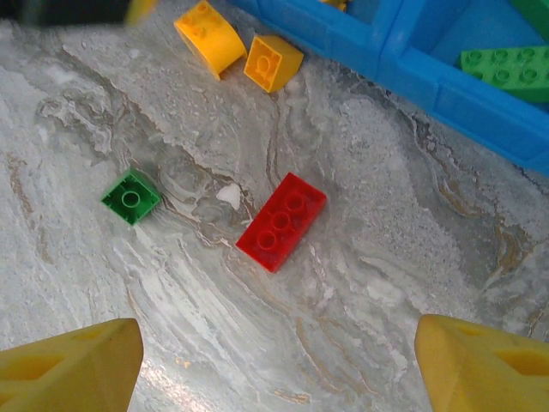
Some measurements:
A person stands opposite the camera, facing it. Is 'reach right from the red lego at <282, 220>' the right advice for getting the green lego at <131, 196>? yes
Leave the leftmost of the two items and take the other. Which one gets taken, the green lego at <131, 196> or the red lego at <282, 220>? the red lego
